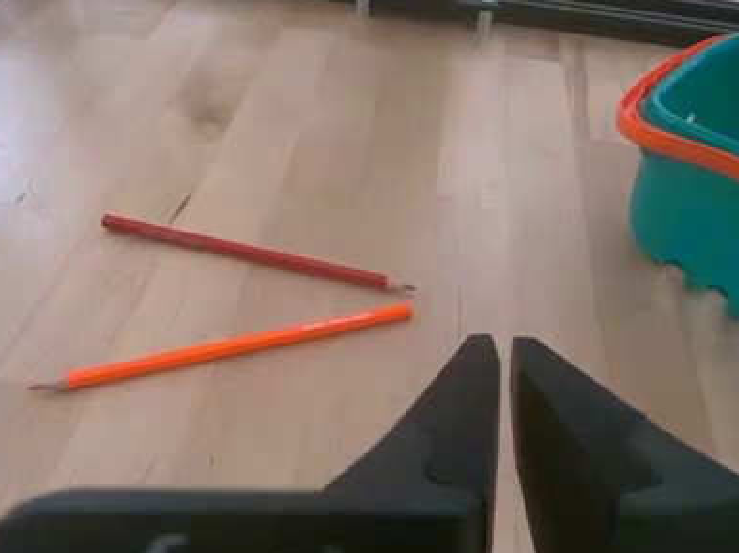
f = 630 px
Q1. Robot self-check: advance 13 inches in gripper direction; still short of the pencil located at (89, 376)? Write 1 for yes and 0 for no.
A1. 0

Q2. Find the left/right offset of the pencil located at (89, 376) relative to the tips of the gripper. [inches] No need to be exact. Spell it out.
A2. seven inches left

